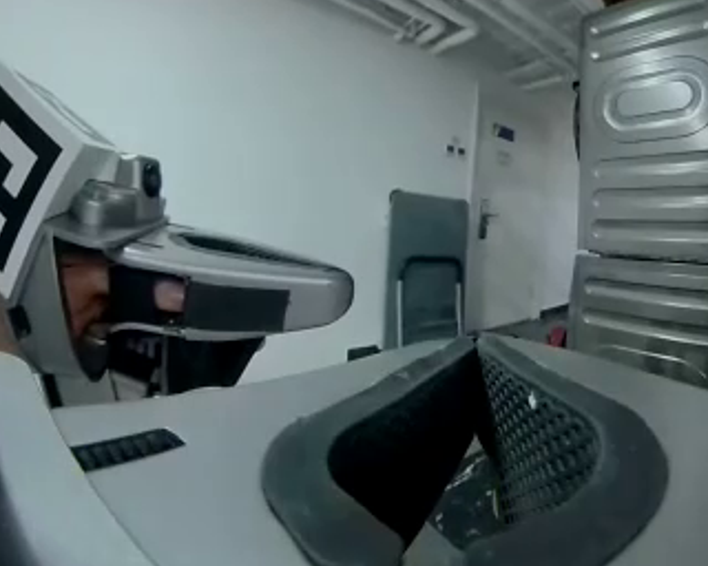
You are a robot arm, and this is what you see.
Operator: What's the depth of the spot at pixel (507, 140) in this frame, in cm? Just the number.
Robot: 245.2
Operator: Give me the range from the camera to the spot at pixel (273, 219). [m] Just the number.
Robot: 1.868
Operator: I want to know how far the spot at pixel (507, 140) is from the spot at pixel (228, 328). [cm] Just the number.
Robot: 292.7
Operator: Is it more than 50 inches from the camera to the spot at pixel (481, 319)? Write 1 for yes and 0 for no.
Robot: 1
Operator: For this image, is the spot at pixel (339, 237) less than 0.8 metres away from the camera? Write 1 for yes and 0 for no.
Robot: 0
